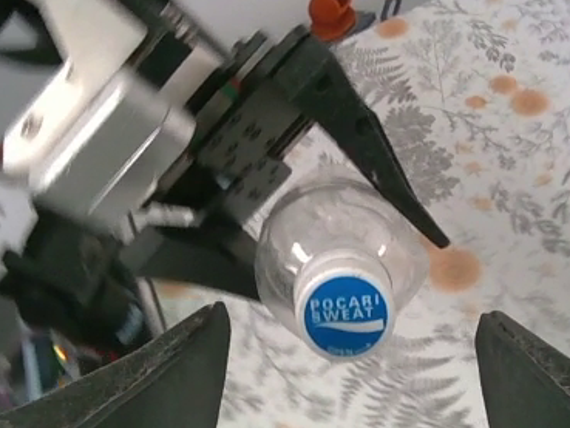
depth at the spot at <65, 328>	51.2 cm
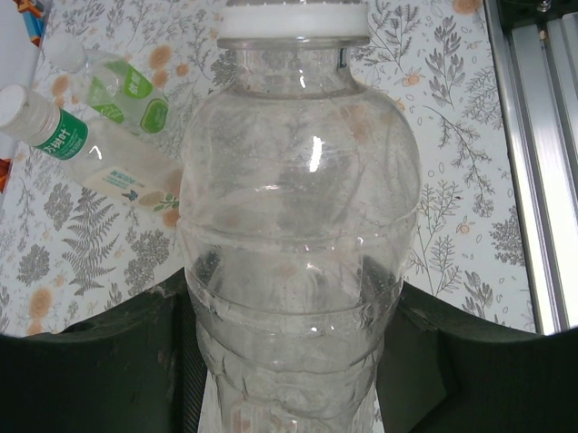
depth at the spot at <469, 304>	31.1 cm
